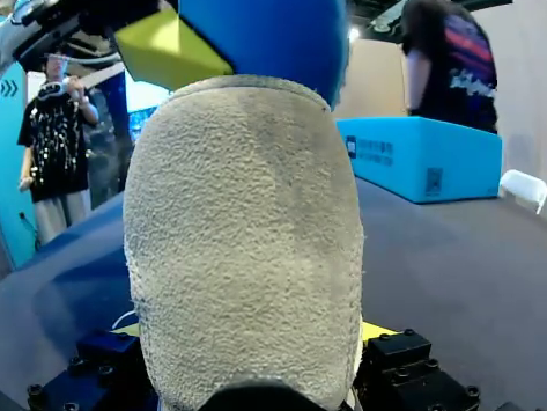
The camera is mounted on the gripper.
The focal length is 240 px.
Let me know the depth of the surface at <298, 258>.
roughly 5.5 cm
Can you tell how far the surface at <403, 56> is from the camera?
roughly 193.2 cm
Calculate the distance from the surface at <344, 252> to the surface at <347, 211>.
roughly 1.1 cm
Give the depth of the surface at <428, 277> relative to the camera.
roughly 17.2 cm
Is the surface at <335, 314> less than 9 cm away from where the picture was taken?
yes
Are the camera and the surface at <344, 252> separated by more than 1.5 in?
yes
